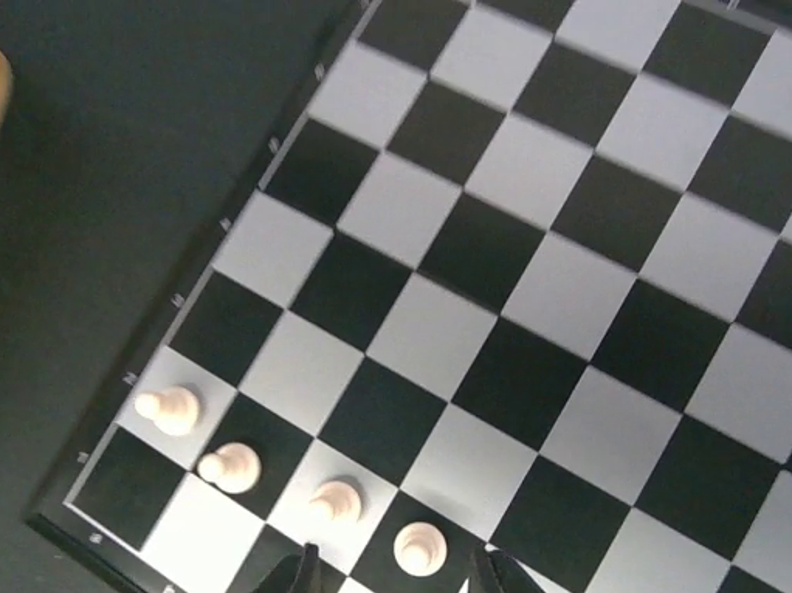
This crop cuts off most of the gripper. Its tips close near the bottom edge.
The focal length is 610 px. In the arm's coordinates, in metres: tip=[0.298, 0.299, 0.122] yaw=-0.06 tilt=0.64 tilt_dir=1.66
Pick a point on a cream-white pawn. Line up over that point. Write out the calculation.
Cream-white pawn: at (419, 545)
Going straight down, the gripper lands at: (422, 538)
Gap right in the image ≈ -0.001 m
Gap up in the image ≈ -0.002 m
Image right, in the arm's axes = (cos(yaw), sin(yaw)) = (cos(-0.06), sin(-0.06)) = (0.998, -0.060)
Image up, in the arm's axes = (-sin(yaw), cos(yaw)) = (0.060, 0.998)
Move = gap right × image right + gap up × image up = -0.001 × (0.998, -0.060) + (-0.002) × (0.060, 0.998) = (-0.001, -0.002) m
Target = tip + move = (0.298, 0.299) + (-0.001, -0.002) = (0.297, 0.297) m
Distance to move = √((-0.001)² + (-0.002)²) = 0.002 m
Lined up to begin with (within 0.02 m)? 0.002 < 0.02, so yes
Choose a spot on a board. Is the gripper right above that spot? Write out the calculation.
Board: at (535, 290)
Going straight down, the gripper lands at: (422, 538)
Gap right in the image ≈ 0.036 m
Gap up in the image ≈ 0.076 m
Image right, in the arm's axes = (cos(yaw), sin(yaw)) = (cos(-0.06), sin(-0.06)) = (0.998, -0.060)
Image up, in the arm's axes = (-sin(yaw), cos(yaw)) = (0.060, 0.998)
Move = gap right × image right + gap up × image up = 0.036 × (0.998, -0.060) + 0.076 × (0.060, 0.998) = (0.040, 0.074) m
Target = tip + move = (0.298, 0.299) + (0.040, 0.074) = (0.338, 0.373) m
Distance to move = √(0.040² + 0.074²) = 0.084 m
Lined up (within 0.02 m)? 0.084 ≥ 0.02, so no
